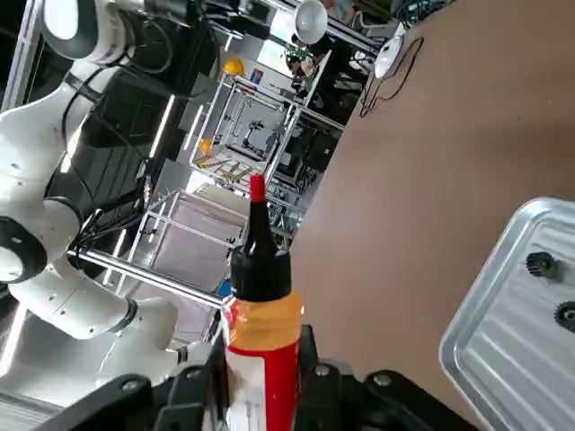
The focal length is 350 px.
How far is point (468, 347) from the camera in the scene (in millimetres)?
348

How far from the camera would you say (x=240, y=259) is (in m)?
0.117

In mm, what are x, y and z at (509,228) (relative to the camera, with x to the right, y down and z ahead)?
(222, 12, 347)

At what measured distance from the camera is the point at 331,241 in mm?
927

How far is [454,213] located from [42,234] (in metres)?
0.635

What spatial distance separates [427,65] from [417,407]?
0.847 m

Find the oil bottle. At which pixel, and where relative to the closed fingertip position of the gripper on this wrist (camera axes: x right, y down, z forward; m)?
[260, 309], offset (-0.001, -0.024, -0.040)

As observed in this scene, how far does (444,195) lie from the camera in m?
0.511

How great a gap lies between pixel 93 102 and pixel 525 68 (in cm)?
62.5

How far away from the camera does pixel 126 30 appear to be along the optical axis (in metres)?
0.495

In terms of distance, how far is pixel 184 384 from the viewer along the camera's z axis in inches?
4.04

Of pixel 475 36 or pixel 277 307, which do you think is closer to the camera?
pixel 277 307

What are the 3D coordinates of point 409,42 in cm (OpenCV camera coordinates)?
(34.7, -50.3, 99.5)

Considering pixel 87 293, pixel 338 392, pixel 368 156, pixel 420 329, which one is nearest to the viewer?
pixel 338 392

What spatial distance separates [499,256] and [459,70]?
42.5cm

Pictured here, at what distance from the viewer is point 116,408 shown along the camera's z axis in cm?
9.4

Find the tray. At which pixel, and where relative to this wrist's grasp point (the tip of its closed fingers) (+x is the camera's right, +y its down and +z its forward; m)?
[503,342], offset (0.204, 0.060, 0.158)

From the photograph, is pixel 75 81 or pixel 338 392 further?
pixel 75 81

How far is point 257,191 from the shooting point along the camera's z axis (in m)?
0.119
